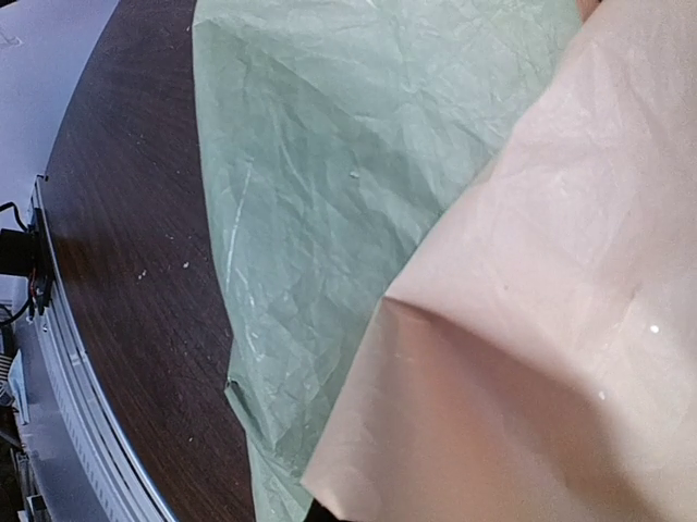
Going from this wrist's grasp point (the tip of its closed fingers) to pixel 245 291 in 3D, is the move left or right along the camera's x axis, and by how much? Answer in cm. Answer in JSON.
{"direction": "left", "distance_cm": 5.1}

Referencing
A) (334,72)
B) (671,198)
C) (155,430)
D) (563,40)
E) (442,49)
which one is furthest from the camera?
(155,430)

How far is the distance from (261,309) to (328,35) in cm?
13.6

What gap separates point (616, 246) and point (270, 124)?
6.25 inches

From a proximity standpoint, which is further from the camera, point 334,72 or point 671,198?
point 334,72

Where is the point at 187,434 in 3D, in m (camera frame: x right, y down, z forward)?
(-0.092, 0.098, 0.175)

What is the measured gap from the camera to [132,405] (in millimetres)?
212

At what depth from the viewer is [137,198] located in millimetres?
228

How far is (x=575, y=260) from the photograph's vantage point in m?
0.102

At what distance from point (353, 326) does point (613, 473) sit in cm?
10.8

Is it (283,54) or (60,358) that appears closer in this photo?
(283,54)

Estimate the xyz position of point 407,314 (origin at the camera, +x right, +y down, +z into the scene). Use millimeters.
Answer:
(17, 18, 118)

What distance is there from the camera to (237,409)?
156 mm

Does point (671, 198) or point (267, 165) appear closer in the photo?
point (671, 198)

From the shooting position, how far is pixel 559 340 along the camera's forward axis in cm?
10.0

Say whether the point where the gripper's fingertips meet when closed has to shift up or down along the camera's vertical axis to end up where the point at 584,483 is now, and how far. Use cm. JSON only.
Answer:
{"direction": "down", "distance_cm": 1.8}

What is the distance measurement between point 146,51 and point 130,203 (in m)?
0.162

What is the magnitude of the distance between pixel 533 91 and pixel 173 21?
30.2 cm

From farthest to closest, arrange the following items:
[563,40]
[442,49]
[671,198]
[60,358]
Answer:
[60,358] → [442,49] → [563,40] → [671,198]

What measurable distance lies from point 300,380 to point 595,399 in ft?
0.361

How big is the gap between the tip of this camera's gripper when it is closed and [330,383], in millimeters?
48

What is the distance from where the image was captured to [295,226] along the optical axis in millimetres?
157

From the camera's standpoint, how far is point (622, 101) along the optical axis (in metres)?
0.095

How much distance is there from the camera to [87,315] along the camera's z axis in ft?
0.872

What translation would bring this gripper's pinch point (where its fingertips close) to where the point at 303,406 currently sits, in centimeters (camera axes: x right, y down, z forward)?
(-2.2, 0.6, 4.9)

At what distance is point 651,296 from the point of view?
0.290 feet

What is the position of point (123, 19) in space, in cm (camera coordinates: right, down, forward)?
(-30.6, -31.9, 35.1)
